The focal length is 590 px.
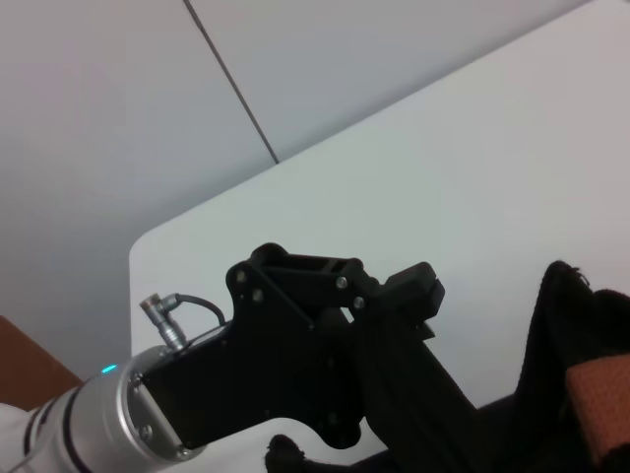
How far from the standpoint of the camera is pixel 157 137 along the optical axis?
23.24 inches

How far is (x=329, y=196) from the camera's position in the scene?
0.558 metres

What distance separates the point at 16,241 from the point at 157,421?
1.548ft

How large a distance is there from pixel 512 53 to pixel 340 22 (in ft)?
0.591

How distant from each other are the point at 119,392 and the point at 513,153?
15.19 inches

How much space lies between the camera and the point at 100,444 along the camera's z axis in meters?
0.229

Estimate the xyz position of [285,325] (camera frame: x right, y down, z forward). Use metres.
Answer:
(-0.013, 0.031, 0.214)

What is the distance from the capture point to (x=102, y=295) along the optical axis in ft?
2.276

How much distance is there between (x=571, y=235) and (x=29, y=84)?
0.468 m

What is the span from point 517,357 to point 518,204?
136mm

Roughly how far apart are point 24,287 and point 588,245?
57.2cm

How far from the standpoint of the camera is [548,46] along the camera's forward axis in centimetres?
59.2

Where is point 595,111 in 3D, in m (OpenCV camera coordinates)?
(0.228, -0.106, 0.503)

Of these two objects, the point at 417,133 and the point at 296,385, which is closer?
the point at 296,385

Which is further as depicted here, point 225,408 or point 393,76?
point 393,76

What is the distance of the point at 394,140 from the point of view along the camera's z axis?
581 millimetres

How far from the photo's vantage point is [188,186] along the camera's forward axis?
63.2 cm

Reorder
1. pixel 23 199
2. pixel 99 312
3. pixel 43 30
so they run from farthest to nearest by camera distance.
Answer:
pixel 99 312 > pixel 23 199 > pixel 43 30

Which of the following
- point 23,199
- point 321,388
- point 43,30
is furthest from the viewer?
point 23,199

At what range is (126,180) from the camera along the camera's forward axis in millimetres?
611

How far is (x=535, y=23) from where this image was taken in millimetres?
626

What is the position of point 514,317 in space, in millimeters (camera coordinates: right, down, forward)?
(127, 52, 396)

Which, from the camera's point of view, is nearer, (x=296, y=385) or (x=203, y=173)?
(x=296, y=385)
